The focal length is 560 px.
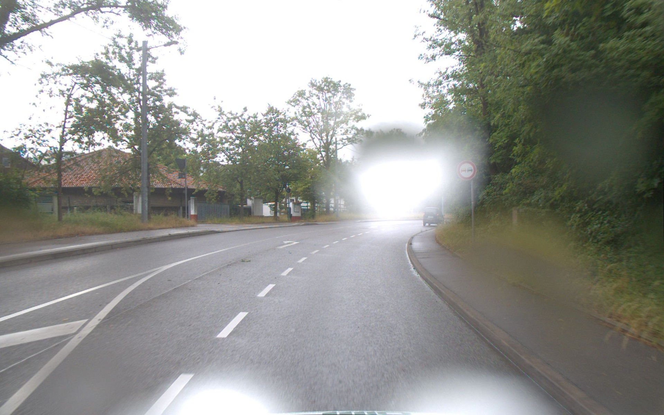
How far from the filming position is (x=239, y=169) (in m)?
39.6

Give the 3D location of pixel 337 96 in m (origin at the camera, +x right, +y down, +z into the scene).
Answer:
(-0.07, -11.68, 63.65)

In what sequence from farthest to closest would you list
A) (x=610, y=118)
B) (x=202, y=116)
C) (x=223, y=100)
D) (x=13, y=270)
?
(x=223, y=100)
(x=202, y=116)
(x=13, y=270)
(x=610, y=118)

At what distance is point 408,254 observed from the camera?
19.5 metres

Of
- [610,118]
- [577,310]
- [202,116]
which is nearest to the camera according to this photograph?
[577,310]

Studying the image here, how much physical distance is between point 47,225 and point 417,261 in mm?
13213

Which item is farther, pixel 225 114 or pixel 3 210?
pixel 225 114

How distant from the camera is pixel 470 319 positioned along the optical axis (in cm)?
795

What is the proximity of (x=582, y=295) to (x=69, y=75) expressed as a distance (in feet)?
67.3

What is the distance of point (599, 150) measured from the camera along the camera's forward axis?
10298 millimetres

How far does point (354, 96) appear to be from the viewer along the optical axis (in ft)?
215

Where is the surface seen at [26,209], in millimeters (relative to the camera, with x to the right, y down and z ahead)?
(-14332, 238, 25715)

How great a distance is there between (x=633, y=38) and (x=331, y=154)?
200ft

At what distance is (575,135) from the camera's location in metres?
9.95

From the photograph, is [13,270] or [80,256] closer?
[13,270]

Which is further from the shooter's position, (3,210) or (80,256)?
(3,210)

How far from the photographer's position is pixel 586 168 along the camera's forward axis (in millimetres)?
10928

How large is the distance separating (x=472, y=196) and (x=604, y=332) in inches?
647

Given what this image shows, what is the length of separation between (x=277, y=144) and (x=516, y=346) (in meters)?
41.5

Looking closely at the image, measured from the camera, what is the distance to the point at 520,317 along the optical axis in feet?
23.7

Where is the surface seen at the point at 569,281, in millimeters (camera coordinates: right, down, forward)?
(3493, 1109, 8410)

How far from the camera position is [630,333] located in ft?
20.0

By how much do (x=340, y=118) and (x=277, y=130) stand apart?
16.1 meters
